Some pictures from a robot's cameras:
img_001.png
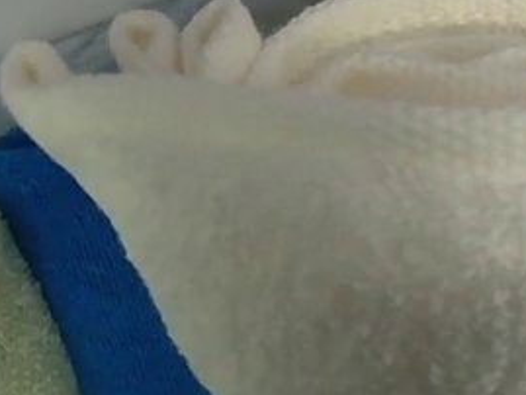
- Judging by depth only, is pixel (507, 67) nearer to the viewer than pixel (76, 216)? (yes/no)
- yes
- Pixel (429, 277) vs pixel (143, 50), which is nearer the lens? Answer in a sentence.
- Pixel (429, 277) is nearer.
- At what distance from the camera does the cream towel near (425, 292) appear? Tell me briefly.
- About 2.8 inches from the camera.
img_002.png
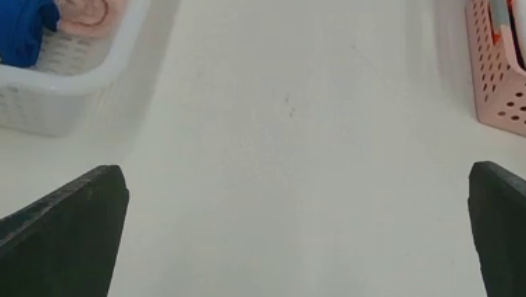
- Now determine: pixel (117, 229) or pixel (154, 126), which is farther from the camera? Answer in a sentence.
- Pixel (154, 126) is the farther one.
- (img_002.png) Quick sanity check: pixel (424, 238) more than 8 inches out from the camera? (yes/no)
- yes
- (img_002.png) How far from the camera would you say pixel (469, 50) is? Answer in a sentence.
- That's 25.4 inches.
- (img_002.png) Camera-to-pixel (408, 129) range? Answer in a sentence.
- It's roughly 21.9 inches from the lens.
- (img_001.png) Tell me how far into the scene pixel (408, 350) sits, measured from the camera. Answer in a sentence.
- Pixel (408, 350) sits about 2.9 inches away.
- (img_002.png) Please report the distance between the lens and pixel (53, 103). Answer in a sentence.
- Pixel (53, 103) sits about 15.5 inches away.
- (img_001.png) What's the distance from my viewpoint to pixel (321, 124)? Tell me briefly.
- About 2.7 inches.
